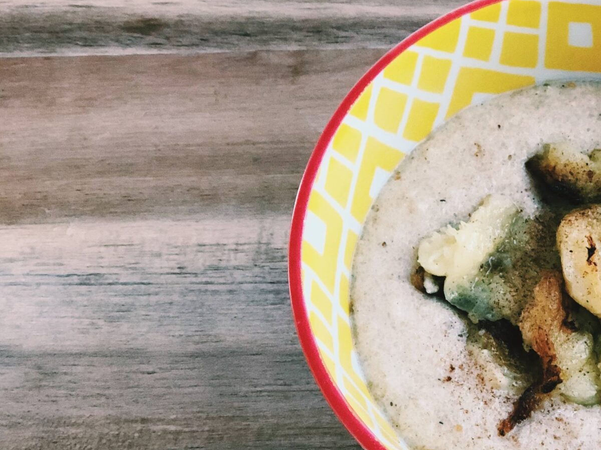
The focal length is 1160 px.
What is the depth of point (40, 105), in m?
0.330
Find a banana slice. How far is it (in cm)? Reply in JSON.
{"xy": [486, 260], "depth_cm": 26.4}
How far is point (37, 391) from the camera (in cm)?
31.2
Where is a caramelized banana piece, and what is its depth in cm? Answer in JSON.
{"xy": [600, 176], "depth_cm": 26.9}
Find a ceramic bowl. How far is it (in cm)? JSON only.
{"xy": [588, 54], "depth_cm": 27.3}
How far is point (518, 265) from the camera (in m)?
0.268
